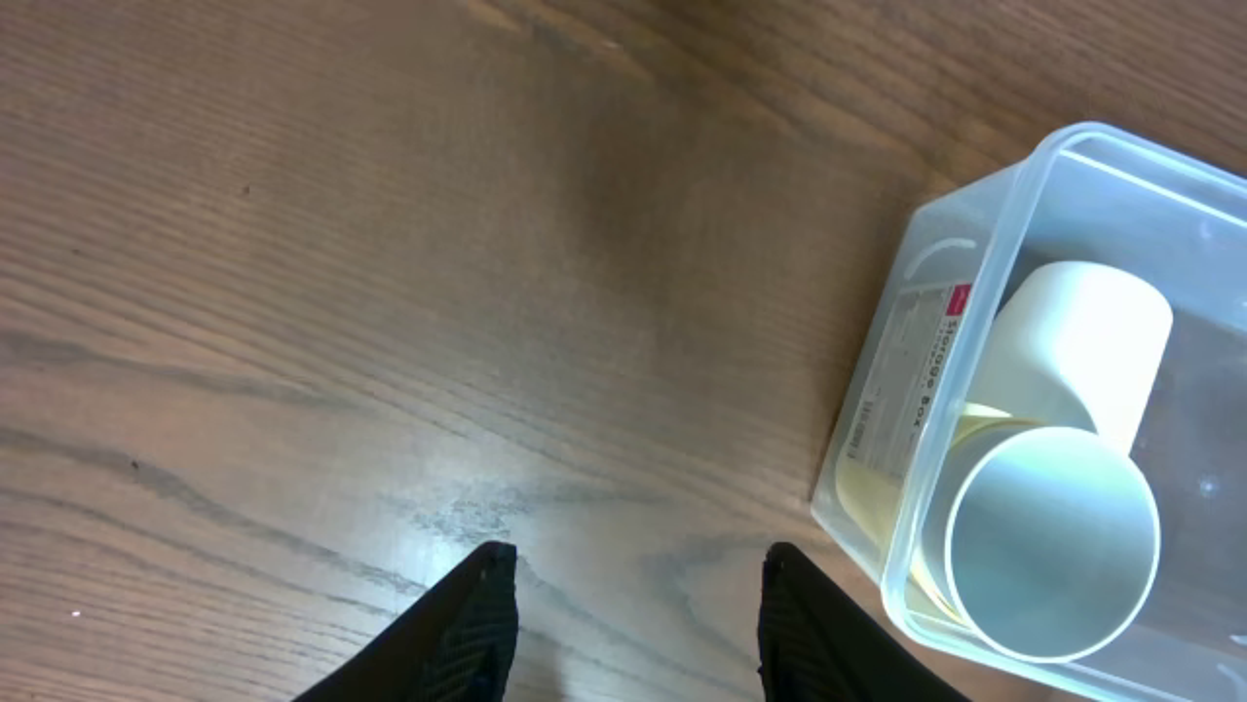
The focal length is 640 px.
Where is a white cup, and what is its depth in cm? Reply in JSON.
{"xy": [1041, 529], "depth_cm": 22.0}
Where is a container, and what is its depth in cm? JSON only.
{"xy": [1115, 203], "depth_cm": 23.6}
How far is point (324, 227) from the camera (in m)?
0.278
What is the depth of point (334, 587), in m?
0.287
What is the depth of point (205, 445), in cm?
27.7
